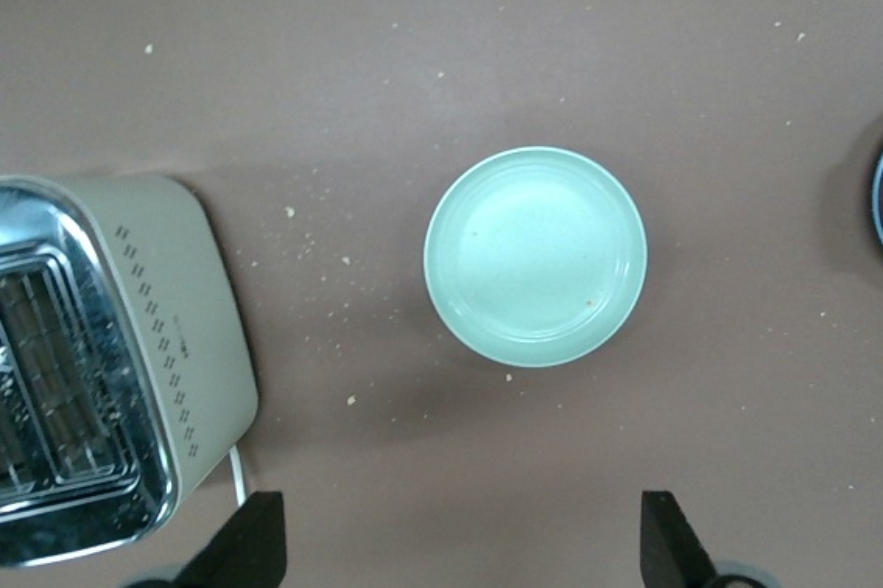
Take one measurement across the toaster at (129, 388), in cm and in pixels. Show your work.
Real size: about 25.6 cm
Opposite edges: (129, 178), (129, 543)
Apparent size = 543 - 178 = 365 px
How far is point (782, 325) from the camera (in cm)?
58.8
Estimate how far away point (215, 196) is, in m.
0.535
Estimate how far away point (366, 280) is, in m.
0.557
